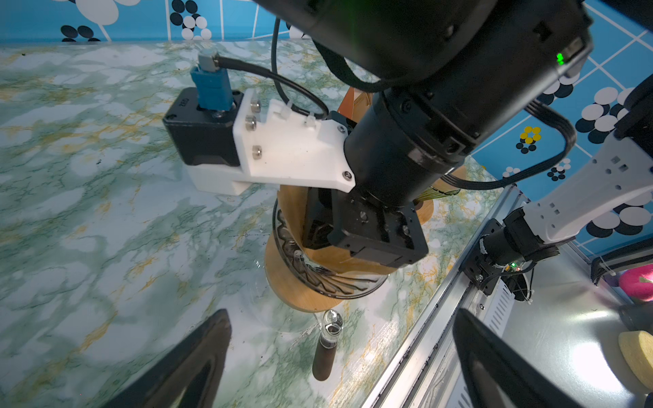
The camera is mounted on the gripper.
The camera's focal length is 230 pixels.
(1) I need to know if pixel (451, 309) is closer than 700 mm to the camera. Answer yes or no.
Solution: Yes
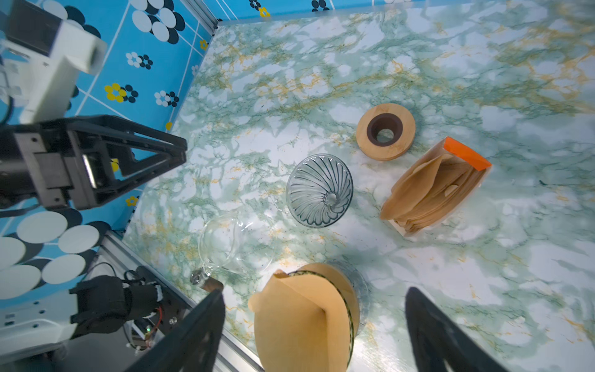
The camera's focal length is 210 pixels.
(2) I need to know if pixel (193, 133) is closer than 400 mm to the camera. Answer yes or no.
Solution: No
